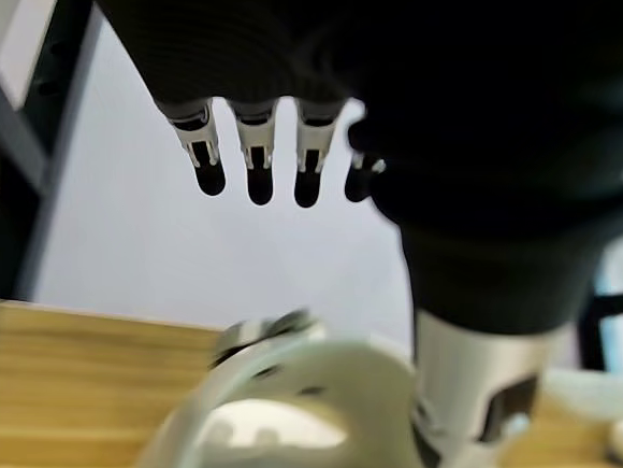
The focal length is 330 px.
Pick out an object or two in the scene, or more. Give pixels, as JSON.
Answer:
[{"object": "strap", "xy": [284, 324]}]

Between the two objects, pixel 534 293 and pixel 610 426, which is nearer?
pixel 534 293

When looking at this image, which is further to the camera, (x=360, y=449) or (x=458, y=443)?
(x=360, y=449)

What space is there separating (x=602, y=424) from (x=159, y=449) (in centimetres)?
30.8

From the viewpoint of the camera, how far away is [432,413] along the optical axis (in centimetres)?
8.5

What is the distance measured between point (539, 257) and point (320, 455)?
10.6 cm

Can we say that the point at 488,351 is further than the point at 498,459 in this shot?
No

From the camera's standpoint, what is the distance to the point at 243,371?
0.336 feet

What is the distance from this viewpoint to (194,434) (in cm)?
9.8

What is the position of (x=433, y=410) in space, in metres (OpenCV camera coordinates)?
(0.031, 0.045, 0.084)

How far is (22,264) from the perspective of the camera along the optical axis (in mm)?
160

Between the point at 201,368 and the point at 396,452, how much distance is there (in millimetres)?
93

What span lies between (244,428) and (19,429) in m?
0.090

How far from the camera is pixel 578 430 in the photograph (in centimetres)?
22.9

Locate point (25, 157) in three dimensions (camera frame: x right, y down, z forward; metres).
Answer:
(-0.127, -0.034, 0.151)

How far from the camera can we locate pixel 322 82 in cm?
7.0

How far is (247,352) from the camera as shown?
0.104 meters

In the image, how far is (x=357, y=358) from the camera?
115 millimetres
